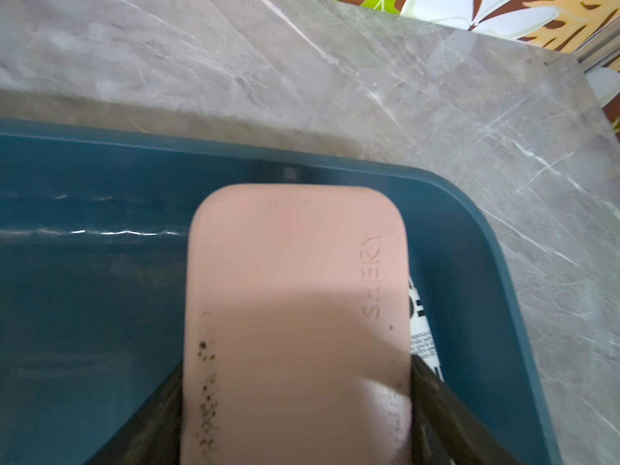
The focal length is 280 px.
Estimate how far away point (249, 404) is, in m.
0.074
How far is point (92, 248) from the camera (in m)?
0.156
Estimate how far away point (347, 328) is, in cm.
7.9
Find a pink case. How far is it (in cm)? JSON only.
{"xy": [295, 383], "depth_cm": 7.6}
